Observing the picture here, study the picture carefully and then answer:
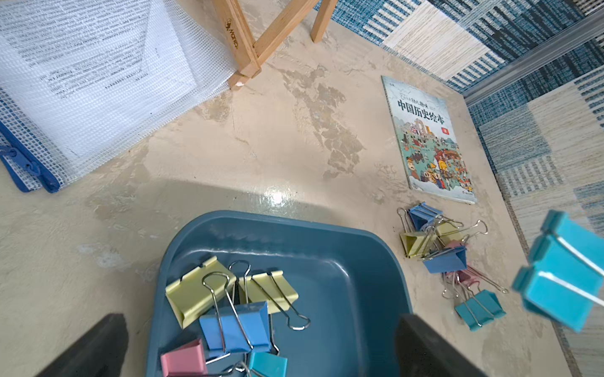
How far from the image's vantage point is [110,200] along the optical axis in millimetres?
219

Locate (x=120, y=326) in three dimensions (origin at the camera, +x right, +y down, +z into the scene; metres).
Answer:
(-0.058, 0.041, 0.086)

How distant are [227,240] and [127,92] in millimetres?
168

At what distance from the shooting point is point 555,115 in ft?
2.33

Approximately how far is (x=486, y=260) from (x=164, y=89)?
59.5 centimetres

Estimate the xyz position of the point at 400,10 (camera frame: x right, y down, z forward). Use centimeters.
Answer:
(20.1, -34.9, 59.5)

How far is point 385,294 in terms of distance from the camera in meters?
0.32

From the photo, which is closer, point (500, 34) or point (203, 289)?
point (203, 289)

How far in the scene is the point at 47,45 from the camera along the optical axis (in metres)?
0.21

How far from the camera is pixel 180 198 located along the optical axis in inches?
10.13

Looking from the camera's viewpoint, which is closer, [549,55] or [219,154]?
[219,154]

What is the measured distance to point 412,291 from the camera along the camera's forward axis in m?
0.41

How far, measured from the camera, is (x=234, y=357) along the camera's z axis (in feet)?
0.79

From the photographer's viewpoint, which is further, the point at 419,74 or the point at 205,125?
the point at 419,74

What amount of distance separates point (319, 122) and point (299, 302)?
23.8cm

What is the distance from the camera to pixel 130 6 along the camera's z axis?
0.918ft

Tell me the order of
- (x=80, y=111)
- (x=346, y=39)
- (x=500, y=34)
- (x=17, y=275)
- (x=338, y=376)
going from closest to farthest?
(x=17, y=275)
(x=80, y=111)
(x=338, y=376)
(x=346, y=39)
(x=500, y=34)

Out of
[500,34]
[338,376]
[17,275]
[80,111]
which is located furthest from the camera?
[500,34]

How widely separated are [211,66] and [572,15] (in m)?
0.81

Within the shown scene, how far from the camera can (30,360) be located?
16.5cm

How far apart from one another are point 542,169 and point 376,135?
46.8 cm

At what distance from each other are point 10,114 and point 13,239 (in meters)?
0.09

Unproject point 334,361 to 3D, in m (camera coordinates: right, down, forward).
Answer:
(0.029, 0.161, 0.301)
